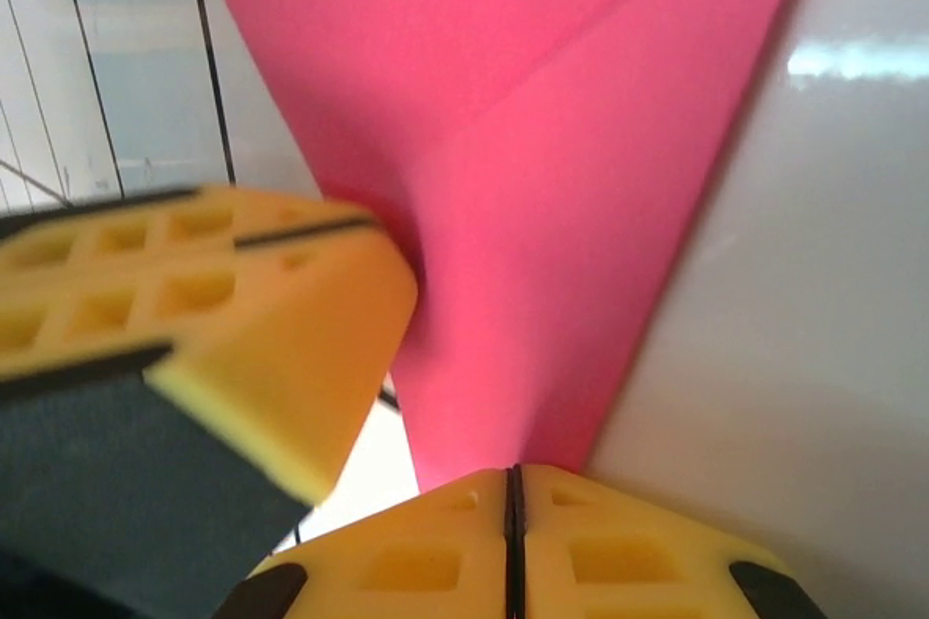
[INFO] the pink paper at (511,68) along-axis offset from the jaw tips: 14 millimeters.
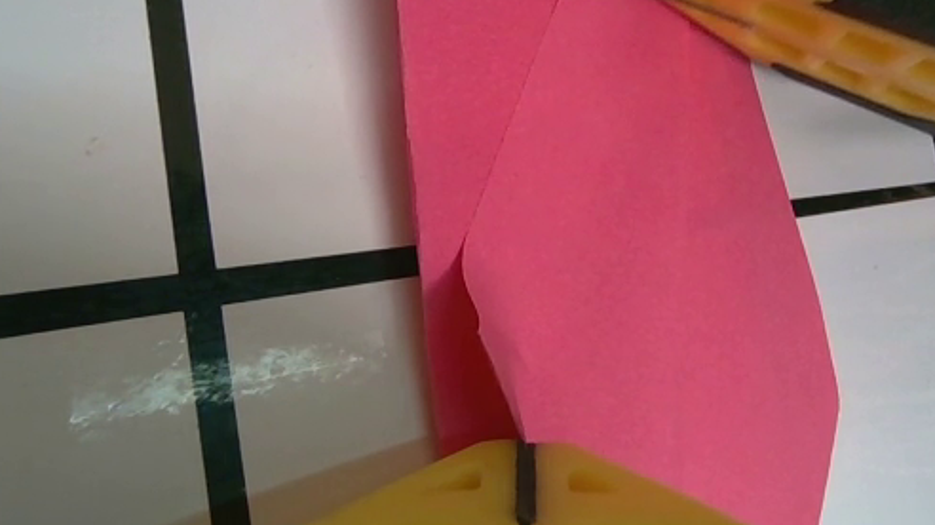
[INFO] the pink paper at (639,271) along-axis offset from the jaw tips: 35 millimeters.
